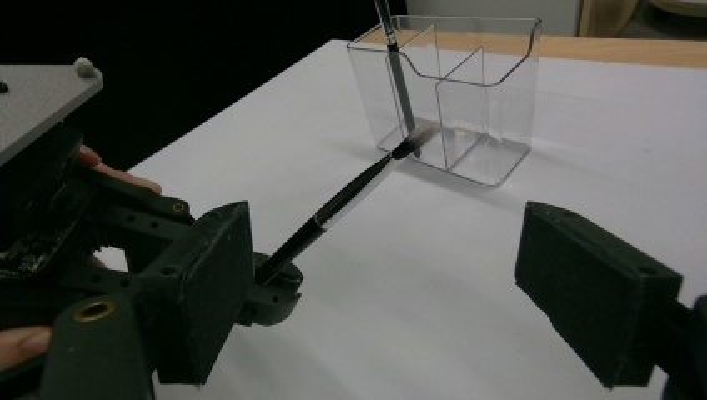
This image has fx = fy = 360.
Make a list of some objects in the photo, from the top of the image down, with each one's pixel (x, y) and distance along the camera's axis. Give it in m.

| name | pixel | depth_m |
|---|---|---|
| clear plastic organizer | [472, 77] | 0.271 |
| gray pen | [411, 122] | 0.288 |

